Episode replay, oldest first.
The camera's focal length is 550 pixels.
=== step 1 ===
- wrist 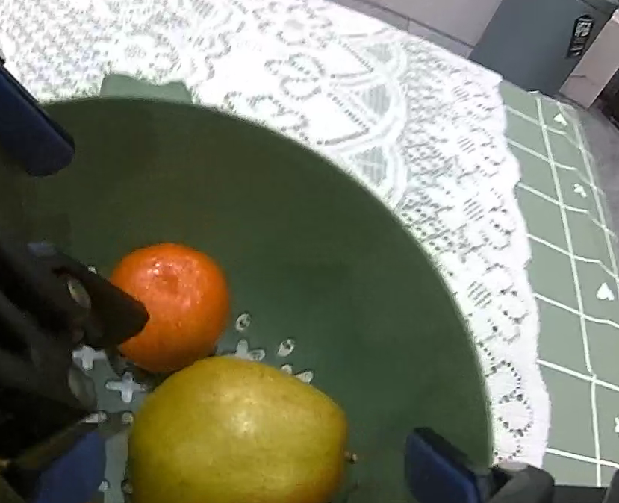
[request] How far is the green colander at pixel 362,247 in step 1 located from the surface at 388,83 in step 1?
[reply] My estimate is 247 mm.
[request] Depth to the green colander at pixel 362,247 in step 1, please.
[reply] Roughly 191 mm from the viewpoint.
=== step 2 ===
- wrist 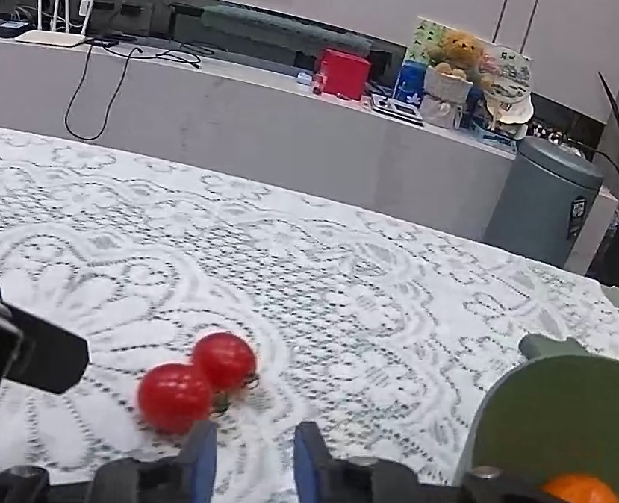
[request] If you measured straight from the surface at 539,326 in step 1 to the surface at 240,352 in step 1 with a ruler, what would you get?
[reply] 179 mm
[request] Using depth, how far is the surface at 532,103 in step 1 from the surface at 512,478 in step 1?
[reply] My estimate is 452 mm.
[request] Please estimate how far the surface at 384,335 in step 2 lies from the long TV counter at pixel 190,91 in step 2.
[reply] Straight line: 1299 mm.
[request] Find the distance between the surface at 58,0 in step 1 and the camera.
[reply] I'd estimate 351 mm.
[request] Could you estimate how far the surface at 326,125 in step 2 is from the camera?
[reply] Approximately 1525 mm.
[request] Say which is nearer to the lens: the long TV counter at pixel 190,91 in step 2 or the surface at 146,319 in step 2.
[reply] The surface at 146,319 in step 2 is closest.
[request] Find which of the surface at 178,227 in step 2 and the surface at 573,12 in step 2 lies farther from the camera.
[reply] The farther one is the surface at 573,12 in step 2.
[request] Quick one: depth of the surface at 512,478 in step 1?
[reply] It's about 92 mm away.
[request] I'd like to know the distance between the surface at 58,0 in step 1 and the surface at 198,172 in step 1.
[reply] Approximately 261 mm.
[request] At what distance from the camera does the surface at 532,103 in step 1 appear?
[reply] About 473 mm from the camera.
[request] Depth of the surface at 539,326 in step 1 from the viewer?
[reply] That's 303 mm.
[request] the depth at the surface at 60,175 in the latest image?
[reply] 428 mm.
